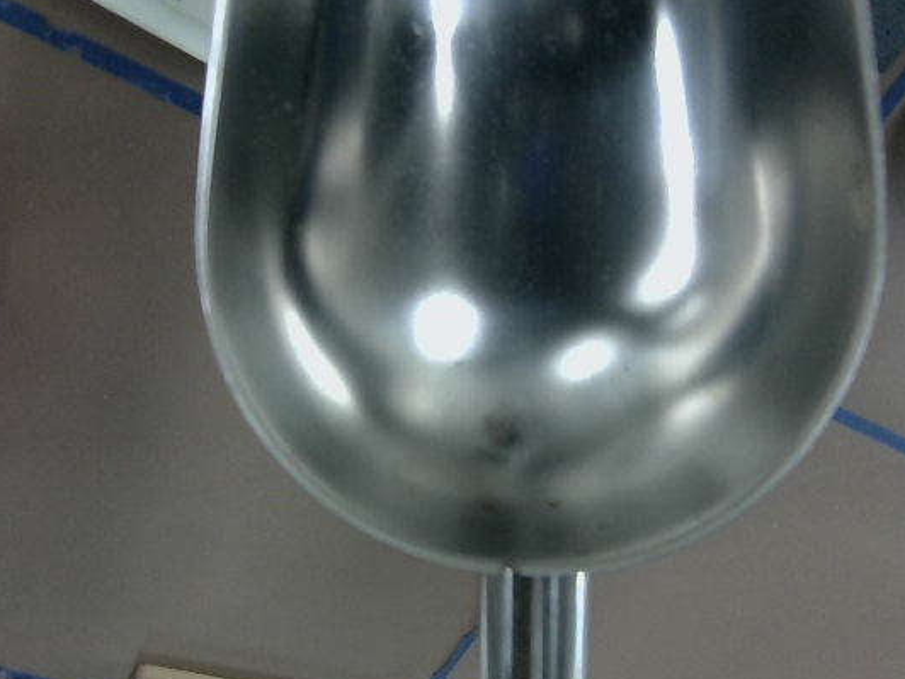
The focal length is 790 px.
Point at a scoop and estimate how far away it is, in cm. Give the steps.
Location: (538, 222)
Endpoints: (215, 348), (861, 348)
Size in pixels = 861 − 215 = 646 px
Actual size ≈ 9.9 cm
Distance = focal length × actual size ÷ size in pixels = 790 × 9.9 ÷ 646 = 12.1 cm
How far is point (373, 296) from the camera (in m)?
0.124
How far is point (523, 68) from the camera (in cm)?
12.7
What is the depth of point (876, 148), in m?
0.128
